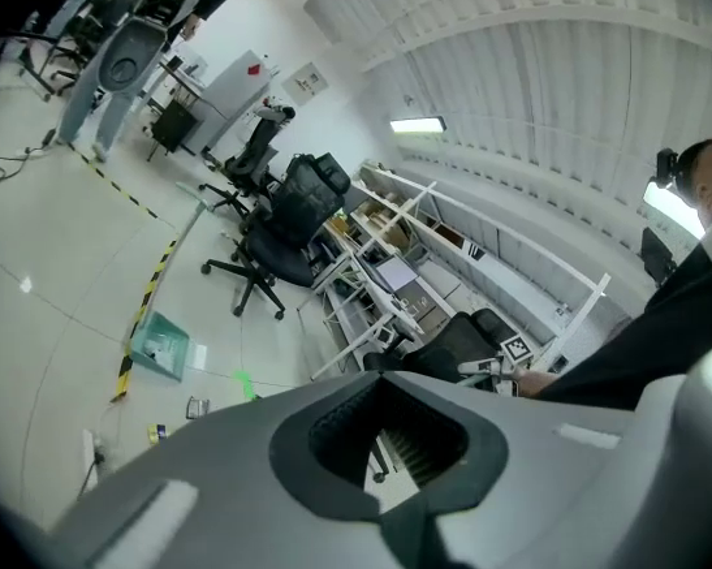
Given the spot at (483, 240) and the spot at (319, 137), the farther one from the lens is the spot at (319, 137).
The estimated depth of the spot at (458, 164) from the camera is 2.71m.
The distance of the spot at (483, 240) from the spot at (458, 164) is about 1.76m.
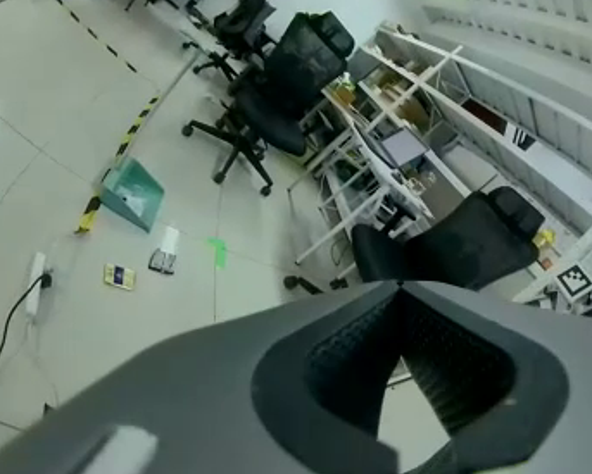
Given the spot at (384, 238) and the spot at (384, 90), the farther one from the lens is the spot at (384, 90).
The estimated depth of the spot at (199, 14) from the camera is 2.66m.
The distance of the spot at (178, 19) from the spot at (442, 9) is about 3.72m.
